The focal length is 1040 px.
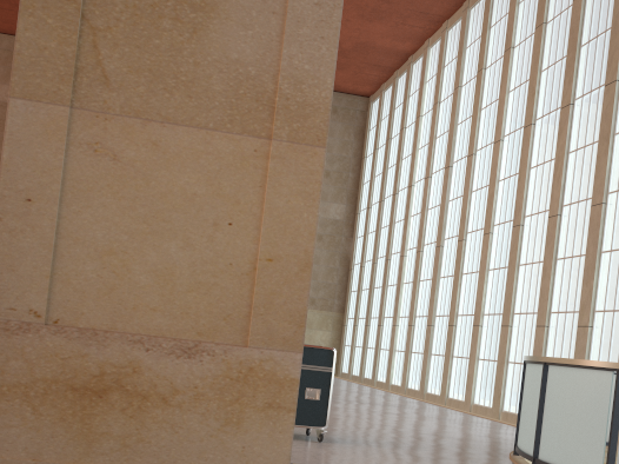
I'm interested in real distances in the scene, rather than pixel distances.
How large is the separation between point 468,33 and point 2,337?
38709 millimetres

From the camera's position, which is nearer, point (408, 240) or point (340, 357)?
point (408, 240)

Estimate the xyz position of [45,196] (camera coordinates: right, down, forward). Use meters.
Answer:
(-2.47, -0.32, 10.14)

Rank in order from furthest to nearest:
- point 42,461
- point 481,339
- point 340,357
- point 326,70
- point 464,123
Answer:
1. point 340,357
2. point 464,123
3. point 481,339
4. point 326,70
5. point 42,461

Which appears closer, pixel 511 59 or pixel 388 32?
pixel 511 59

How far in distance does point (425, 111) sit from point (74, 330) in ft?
142

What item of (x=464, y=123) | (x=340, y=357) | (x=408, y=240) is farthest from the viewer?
(x=340, y=357)

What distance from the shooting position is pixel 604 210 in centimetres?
2906

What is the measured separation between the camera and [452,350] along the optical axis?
4152 centimetres

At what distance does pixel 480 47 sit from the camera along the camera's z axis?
143 ft

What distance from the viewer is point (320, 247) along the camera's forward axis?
214 feet

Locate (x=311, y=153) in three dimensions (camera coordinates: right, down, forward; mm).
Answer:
(26, -772, 10581)

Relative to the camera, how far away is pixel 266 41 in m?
10.6

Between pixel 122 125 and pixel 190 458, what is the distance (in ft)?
10.7

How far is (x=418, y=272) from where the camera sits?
159 ft

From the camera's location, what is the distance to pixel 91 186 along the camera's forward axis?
1025cm

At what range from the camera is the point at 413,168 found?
2056 inches

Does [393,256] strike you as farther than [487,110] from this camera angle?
Yes

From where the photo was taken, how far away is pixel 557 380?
15.0 m

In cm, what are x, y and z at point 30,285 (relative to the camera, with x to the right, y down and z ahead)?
(-262, 52, 1005)

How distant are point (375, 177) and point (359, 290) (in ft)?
22.0

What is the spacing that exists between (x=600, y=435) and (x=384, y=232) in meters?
44.2

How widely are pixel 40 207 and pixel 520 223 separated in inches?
1072
